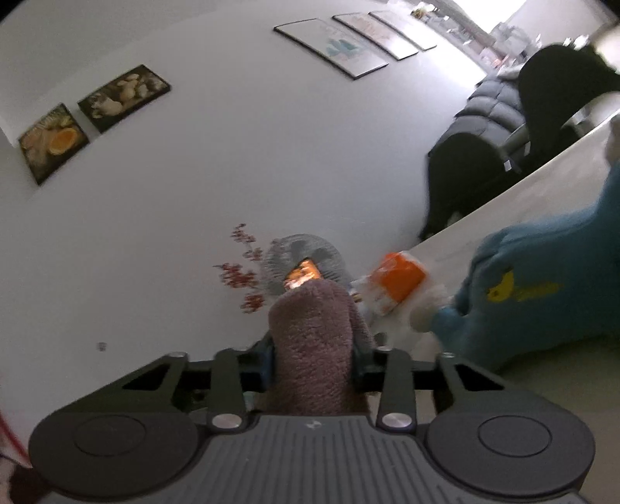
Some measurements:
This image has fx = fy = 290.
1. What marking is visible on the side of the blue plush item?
A yellow marking
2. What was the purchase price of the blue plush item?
Cannot be determined from the photo
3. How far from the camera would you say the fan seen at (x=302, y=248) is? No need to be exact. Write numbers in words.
Six hundred millimetres.
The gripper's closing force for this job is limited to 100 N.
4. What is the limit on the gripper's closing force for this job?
The gripper's closing force is limited to 100 N.
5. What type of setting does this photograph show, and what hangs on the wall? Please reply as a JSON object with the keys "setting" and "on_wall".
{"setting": "indoor room", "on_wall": "pictures"}
